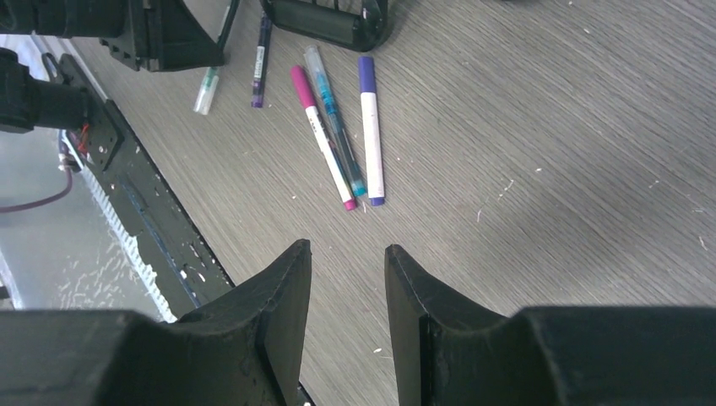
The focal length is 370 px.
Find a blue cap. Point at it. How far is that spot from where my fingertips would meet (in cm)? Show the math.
Where the fingertips would meet: pixel (346, 252), depth ≈ 14.9 cm
Blue cap: pixel (366, 68), depth ≈ 29.8 cm
Ahead = object depth - fingertip depth = 29.8 - 14.9 = 14.9 cm
Right of the fingertips ≈ 1.4 cm
Down from the fingertips ≈ -13.2 cm
Straight-line distance = √(ahead² + right² + down²) = √(14.9² + 1.4² + (-13.2)²) = 20.0 cm
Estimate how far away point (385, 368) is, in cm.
31.3
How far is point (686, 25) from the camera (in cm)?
20.6
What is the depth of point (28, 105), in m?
0.450
